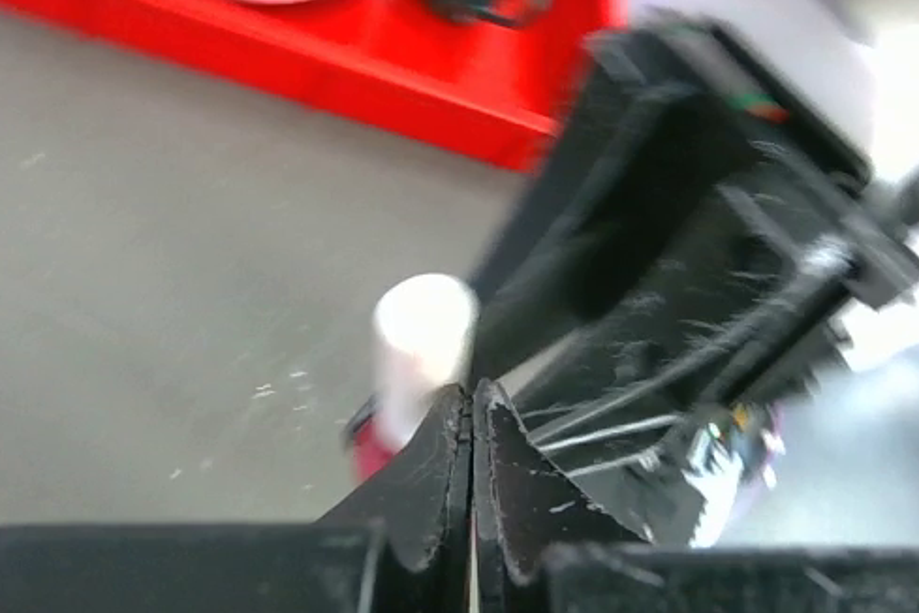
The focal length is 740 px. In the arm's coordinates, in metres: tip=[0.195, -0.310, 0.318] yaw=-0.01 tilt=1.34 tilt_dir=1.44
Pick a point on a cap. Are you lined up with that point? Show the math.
Cap: pixel (423, 341)
Where the gripper would land, going straight down: (233, 556)
Offset right in the picture ≈ -0.017 m, ignoring height (the point only appears right of the landing spot because of the viewpoint)
Offset up in the picture ≈ 0.004 m
Picture right, in the arm's axes = (cos(yaw), sin(yaw)) = (cos(-0.01), sin(-0.01)) = (1.000, -0.010)
Picture up, in the arm's axes = (-sin(yaw), cos(yaw)) = (0.010, 1.000)
Move = offset right × picture right + offset up × picture up = -0.017 × (1.000, -0.010) + 0.004 × (0.010, 1.000) = (-0.017, 0.004) m
New position = tip + move = (0.195, -0.310) + (-0.017, 0.004) = (0.178, -0.306) m
Length of the move = √((-0.017)² + 0.004²) = 0.017 m
Lined up (within 0.02 m)? 0.017 < 0.02, so yes
